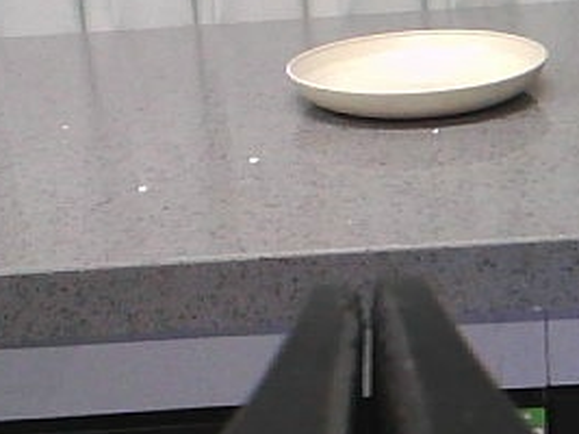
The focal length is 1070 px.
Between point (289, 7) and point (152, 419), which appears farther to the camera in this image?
point (289, 7)

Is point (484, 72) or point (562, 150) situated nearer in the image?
point (562, 150)

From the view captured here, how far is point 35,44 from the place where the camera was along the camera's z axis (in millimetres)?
1109

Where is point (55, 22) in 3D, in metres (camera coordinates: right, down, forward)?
(-0.254, -0.210, 1.162)

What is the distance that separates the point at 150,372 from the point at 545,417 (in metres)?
0.201

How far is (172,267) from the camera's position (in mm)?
540

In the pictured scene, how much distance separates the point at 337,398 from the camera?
0.092m

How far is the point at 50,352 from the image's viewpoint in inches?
22.11

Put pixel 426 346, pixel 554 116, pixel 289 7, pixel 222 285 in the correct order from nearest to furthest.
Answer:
pixel 426 346
pixel 222 285
pixel 554 116
pixel 289 7

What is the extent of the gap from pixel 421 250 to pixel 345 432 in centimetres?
44.4

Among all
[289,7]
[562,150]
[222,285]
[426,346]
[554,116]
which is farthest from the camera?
[289,7]

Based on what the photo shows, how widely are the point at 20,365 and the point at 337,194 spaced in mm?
188

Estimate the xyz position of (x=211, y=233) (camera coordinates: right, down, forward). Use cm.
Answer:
(-4.2, 0.8, 57.6)

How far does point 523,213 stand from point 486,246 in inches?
1.89

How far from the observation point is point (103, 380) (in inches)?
22.28

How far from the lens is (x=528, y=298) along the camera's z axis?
1.730 feet

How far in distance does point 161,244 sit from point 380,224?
0.374 feet

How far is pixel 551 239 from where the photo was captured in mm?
519

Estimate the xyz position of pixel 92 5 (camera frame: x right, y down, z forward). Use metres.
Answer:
(-0.217, -0.231, 1.169)

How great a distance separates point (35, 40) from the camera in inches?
44.75

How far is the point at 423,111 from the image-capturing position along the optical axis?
0.706 meters

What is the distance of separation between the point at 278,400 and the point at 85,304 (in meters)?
0.468

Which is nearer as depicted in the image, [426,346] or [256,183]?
[426,346]
